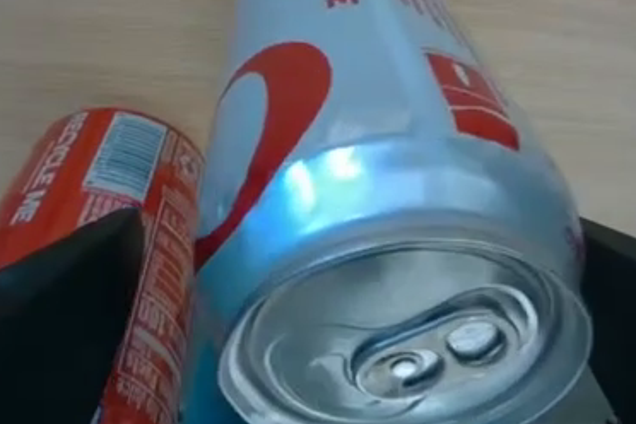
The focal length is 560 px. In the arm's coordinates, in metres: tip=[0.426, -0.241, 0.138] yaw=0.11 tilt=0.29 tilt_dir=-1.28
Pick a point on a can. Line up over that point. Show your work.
Can: pixel (388, 243)
Where the gripper would land: (345, 233)
Error right in the image ≈ 0.001 m
Error up in the image ≈ 0.026 m
Image right, in the arm's axes = (cos(yaw), sin(yaw)) = (cos(0.11), sin(0.11)) = (0.994, 0.110)
Image up, in the arm's axes = (-sin(yaw), cos(yaw)) = (-0.110, 0.994)
Move = error right · image right + error up · image up = 0.001 · (0.994, 0.110) + 0.026 · (-0.110, 0.994) = (-0.002, 0.026) m
Goal = tip + move = (0.426, -0.241) + (-0.002, 0.026) = (0.424, -0.215) m
Length of the move = √((-0.002)² + 0.026²) = 0.026 m
Already lined up (within 0.02 m)? 0.026 ≥ 0.02, so no
